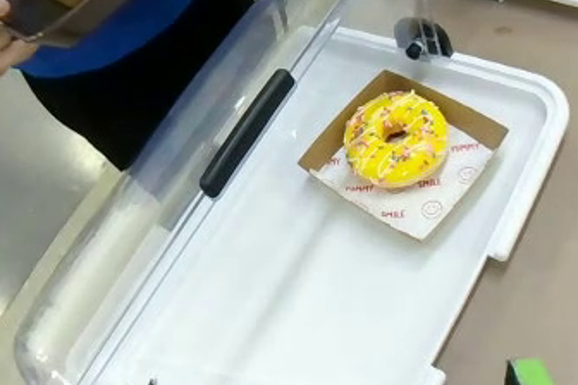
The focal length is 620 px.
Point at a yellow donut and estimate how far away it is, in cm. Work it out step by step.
Location: (398, 136)
Endpoints: (349, 163), (443, 116)
Size in pixels = √((443 − 349)² + (163 − 116)²) = 105 px
True size ≈ 9.3 cm
Depth = focal length × true size ÷ size in pixels = 620 × 9.3 ÷ 105 = 54.9 cm
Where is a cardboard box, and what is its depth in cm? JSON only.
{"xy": [411, 210], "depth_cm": 51.9}
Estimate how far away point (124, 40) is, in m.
0.744
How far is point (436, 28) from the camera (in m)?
0.547
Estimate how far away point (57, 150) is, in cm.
210.1
